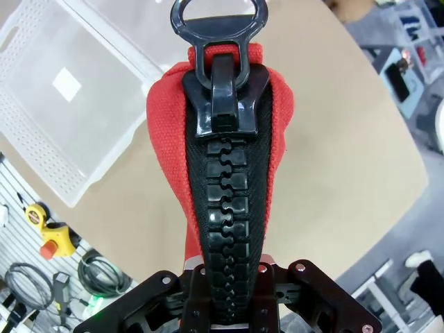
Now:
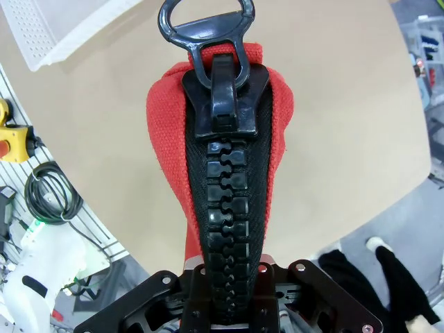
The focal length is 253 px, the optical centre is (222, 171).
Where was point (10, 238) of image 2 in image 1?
[72, 314]
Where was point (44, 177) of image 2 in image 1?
[93, 262]
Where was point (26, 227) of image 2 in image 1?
[86, 304]
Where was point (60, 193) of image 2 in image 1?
[110, 272]
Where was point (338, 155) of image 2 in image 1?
[337, 200]
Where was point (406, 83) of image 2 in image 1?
[387, 116]
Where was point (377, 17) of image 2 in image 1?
[348, 66]
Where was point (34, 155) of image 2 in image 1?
[79, 246]
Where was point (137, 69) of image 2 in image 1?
[153, 180]
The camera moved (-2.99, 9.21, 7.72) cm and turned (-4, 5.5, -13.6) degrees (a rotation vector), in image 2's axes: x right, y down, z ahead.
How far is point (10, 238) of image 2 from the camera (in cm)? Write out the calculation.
In image 1: (72, 314)
Lens distortion: too large to triangulate
Depth ≈ 52.0 cm
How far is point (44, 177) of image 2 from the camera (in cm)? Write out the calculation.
In image 1: (93, 262)
Lens distortion: too large to triangulate
Depth ≈ 46.9 cm
